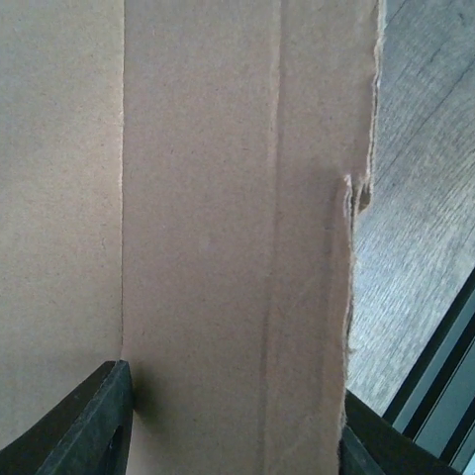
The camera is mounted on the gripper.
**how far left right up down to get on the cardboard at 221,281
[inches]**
0.1 inches right, 1.1 inches up.

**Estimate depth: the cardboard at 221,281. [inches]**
3.3 inches.

